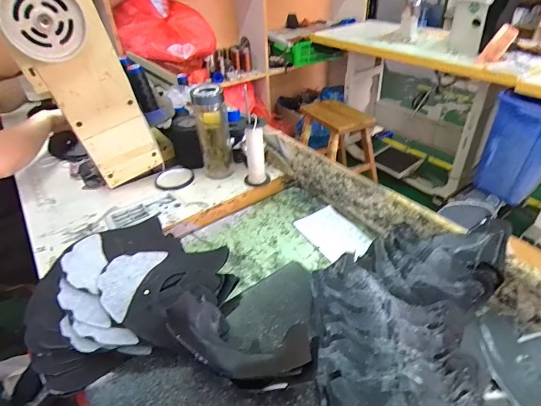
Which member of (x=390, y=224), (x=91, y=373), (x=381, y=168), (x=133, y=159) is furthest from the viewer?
(x=381, y=168)

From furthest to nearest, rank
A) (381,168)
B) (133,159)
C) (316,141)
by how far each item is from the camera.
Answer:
(316,141) → (381,168) → (133,159)

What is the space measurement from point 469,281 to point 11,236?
1072mm

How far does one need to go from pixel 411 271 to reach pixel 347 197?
22.8 cm

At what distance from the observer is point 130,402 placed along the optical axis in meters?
0.405

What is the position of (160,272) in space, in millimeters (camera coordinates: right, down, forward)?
(-168, 105, 520)

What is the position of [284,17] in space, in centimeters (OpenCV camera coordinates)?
(8.2, -111.5, 205.8)

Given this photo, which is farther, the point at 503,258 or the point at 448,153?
the point at 448,153

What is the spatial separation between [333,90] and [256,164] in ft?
5.859

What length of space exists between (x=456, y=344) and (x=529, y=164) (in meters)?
1.268

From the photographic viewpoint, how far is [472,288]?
1.512 feet

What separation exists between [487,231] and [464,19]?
4.515ft

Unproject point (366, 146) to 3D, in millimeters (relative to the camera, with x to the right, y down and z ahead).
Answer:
(509, -300, 1816)

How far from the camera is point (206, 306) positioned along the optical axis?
47.5cm

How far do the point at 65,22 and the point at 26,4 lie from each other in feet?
0.171

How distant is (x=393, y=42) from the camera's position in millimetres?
1754

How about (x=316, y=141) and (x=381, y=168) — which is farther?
(x=316, y=141)

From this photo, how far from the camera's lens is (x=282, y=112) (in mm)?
2532

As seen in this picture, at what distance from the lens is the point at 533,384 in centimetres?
41.5

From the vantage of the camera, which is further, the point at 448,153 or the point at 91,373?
the point at 448,153

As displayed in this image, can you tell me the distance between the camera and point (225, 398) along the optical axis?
40.2 cm

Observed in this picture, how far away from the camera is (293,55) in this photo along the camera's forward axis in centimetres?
207.4

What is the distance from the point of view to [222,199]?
73.3 centimetres
